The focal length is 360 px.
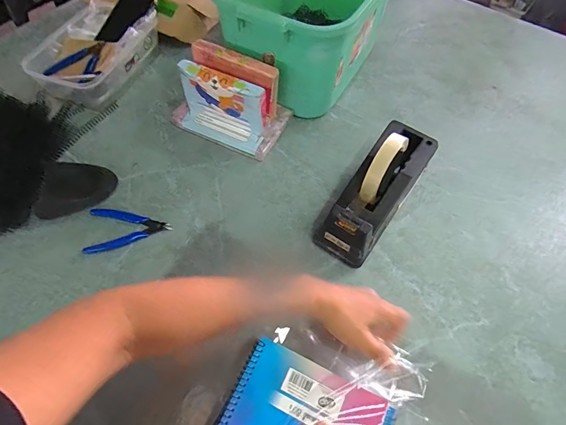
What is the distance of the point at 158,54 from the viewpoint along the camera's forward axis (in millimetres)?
780

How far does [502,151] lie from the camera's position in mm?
646

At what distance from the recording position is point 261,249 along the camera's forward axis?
531 millimetres

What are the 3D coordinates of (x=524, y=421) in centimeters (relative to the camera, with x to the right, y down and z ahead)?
(27.8, 24.0, 41.8)

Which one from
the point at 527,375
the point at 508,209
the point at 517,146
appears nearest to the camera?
the point at 527,375

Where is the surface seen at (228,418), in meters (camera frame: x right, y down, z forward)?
(-0.055, 0.209, 0.362)

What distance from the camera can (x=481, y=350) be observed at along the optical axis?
0.46 metres

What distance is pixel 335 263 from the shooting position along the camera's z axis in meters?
0.52

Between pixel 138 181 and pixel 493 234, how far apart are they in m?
0.56

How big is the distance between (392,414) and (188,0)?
81.4cm

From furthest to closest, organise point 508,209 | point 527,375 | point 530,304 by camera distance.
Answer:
point 508,209 > point 530,304 > point 527,375

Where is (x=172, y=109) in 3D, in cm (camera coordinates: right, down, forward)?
(-21.1, -19.5, 67.5)

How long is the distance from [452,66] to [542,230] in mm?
391

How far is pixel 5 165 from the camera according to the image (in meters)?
0.55

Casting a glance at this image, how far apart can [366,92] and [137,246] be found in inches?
20.20

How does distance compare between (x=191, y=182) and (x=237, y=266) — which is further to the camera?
(x=191, y=182)

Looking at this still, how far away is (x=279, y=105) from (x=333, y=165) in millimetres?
151

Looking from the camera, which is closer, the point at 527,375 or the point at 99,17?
the point at 527,375

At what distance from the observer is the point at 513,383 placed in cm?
43.9

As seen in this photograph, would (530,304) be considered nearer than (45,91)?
Yes

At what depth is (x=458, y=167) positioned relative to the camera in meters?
0.61

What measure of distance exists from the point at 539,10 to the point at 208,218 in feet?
7.14

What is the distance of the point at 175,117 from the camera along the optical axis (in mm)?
646
